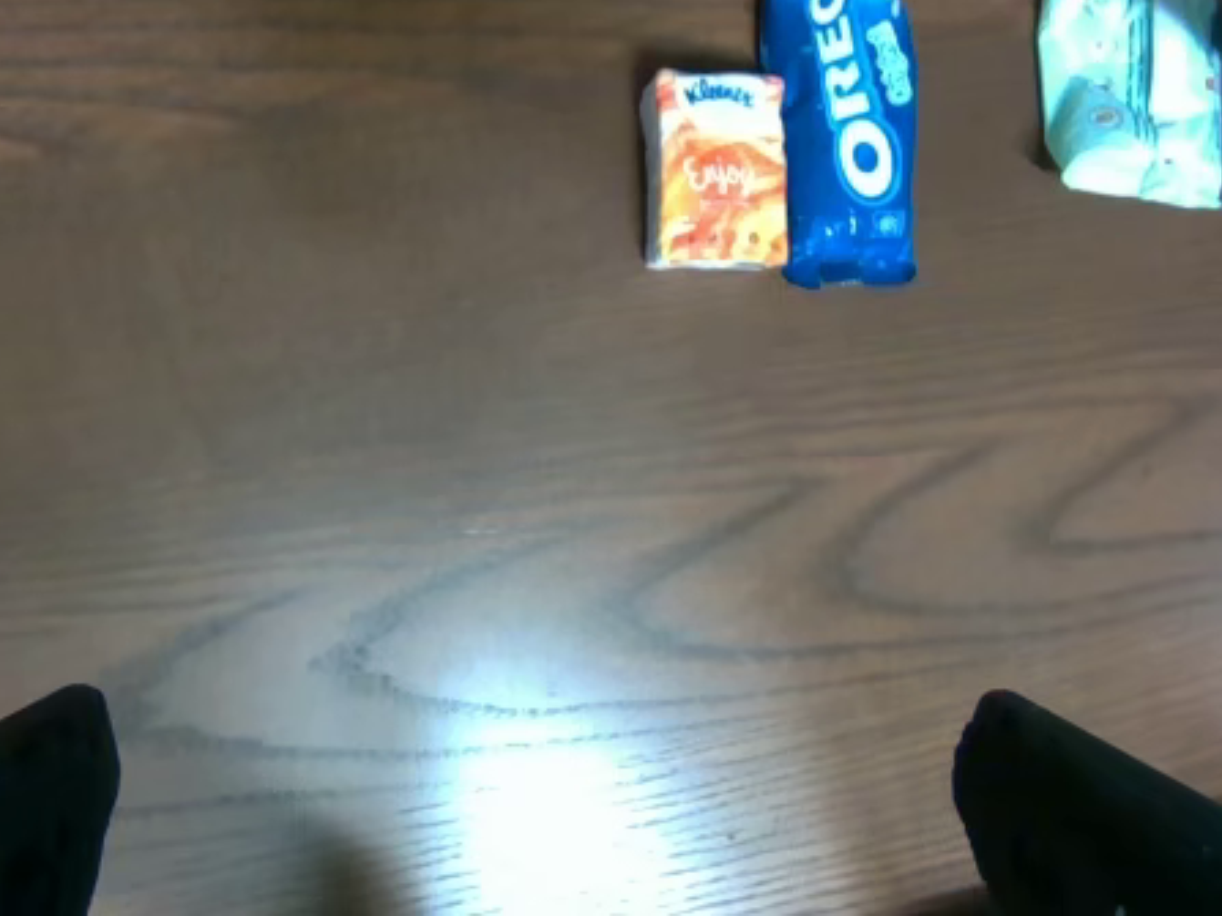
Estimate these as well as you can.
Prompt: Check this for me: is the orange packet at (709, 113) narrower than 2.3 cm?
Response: No.

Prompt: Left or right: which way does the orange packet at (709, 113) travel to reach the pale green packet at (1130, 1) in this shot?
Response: right

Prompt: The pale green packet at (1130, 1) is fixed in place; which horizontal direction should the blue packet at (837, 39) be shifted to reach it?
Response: right

